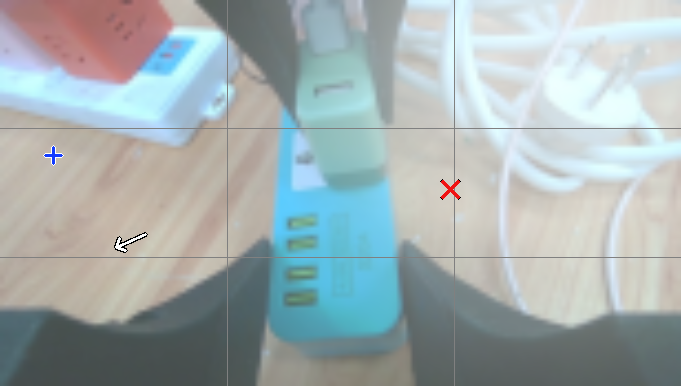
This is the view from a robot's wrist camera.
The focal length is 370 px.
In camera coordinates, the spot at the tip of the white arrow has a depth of 8.2 in.
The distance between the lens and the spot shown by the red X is 6.9 in.
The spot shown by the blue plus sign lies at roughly 10.5 in from the camera.
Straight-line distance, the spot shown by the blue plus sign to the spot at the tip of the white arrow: 4.5 in.
